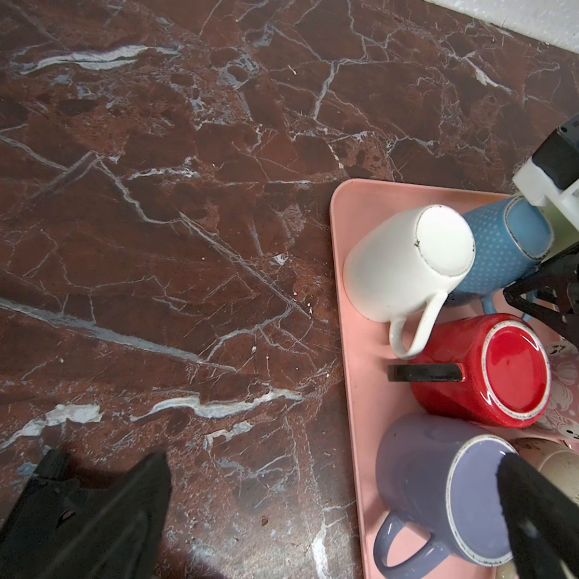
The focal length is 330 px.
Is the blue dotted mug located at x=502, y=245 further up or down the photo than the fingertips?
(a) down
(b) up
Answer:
(b)
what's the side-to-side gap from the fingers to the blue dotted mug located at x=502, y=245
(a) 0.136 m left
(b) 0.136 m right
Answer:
(b)
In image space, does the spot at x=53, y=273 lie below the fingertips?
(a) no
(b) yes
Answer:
(a)
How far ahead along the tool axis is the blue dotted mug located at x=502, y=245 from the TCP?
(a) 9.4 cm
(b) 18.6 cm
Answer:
(b)
